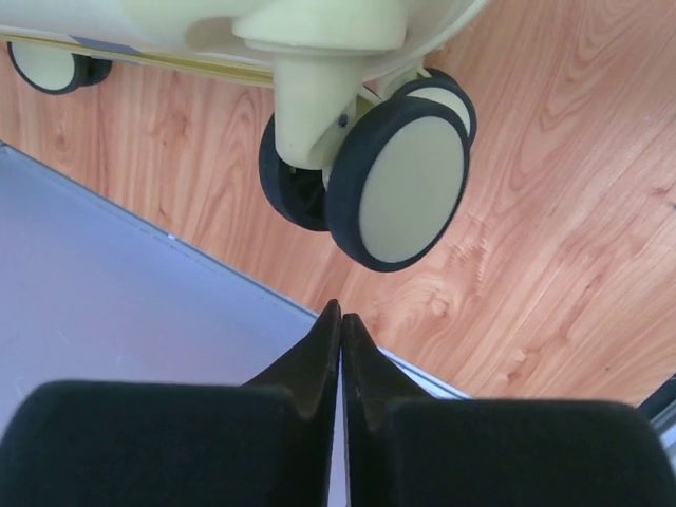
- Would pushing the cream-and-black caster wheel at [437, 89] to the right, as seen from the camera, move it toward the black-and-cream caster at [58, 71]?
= no
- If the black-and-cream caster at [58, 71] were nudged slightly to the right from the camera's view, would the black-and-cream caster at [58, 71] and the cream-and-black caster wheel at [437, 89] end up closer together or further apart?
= closer together
